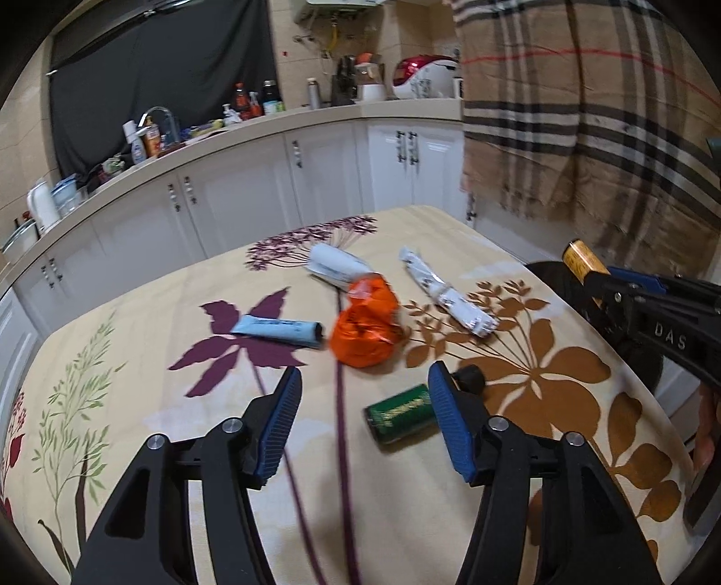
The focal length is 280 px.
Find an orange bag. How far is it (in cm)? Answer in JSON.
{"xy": [366, 332], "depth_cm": 16.9}
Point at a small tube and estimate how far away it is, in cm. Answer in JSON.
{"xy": [306, 334], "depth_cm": 18.9}
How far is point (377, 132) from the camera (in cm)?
95.3
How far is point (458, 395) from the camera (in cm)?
9.2
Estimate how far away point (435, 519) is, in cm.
10.2
